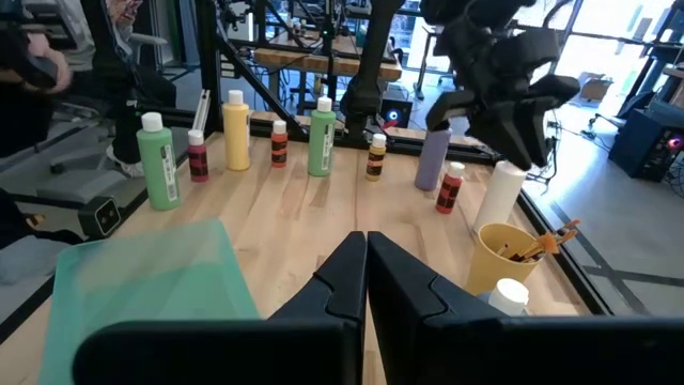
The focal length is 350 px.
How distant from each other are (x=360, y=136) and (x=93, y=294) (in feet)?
2.09

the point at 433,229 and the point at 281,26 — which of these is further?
the point at 281,26

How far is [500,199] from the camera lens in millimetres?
580

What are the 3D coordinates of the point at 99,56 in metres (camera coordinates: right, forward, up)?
(-0.516, 0.743, 0.292)

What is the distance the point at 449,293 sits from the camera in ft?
0.22

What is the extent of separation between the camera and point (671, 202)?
8.525 feet

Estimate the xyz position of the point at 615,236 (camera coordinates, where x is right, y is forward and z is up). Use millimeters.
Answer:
(1714, 2136, -282)

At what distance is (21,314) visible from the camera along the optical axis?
401 millimetres

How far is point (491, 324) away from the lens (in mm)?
38

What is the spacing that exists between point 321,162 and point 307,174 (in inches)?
1.77

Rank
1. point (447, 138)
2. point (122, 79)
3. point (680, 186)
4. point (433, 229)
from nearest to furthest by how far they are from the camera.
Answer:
point (433, 229)
point (447, 138)
point (122, 79)
point (680, 186)

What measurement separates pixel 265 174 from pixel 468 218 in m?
0.42

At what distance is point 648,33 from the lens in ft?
10.22

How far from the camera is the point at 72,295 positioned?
0.41m

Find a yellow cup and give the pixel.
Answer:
(504, 257)

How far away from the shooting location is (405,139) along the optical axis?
0.93 meters

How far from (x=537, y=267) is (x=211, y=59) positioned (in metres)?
0.78

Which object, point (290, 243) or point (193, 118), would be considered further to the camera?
point (193, 118)
